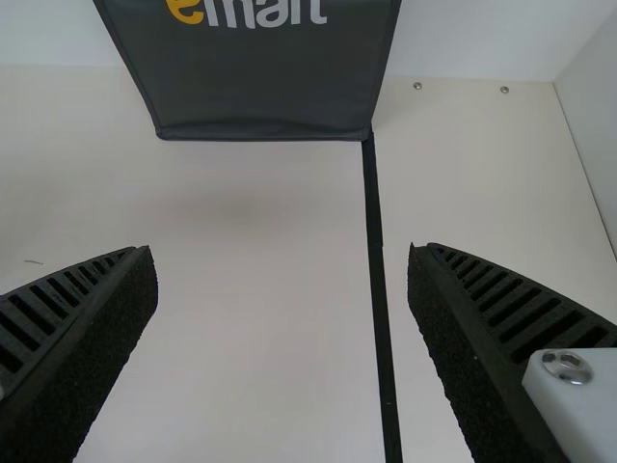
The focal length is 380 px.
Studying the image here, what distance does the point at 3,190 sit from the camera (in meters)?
0.48

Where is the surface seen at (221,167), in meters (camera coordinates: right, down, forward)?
(-0.118, -0.086, 0.509)

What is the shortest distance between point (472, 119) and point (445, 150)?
0.262 feet

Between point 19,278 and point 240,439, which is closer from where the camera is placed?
point 240,439

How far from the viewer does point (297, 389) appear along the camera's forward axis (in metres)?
0.40

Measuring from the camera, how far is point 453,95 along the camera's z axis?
58.4 cm

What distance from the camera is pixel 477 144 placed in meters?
0.55

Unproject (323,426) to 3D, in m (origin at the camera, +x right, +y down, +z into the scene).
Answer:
(0.014, 0.198, 0.381)

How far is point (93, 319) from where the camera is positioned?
0.08m

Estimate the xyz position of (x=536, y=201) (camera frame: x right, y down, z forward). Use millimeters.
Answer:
(308, -41, 510)

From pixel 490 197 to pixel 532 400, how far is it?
19.56 inches

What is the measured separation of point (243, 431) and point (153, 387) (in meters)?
0.10

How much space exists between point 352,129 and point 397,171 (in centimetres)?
8.5

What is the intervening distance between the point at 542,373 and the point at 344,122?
0.48 m

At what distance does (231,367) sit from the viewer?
40.2 cm

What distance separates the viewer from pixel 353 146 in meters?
0.53

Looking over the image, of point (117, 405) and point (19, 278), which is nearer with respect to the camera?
point (117, 405)

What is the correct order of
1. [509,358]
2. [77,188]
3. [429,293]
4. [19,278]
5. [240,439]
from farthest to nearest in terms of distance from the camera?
[77,188] → [19,278] → [240,439] → [429,293] → [509,358]

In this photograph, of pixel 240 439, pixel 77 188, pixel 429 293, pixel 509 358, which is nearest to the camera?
pixel 509 358

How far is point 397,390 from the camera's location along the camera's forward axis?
39.9 cm

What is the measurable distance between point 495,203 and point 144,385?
478 mm

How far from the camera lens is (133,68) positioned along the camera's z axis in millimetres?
423

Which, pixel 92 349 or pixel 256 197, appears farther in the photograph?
pixel 256 197
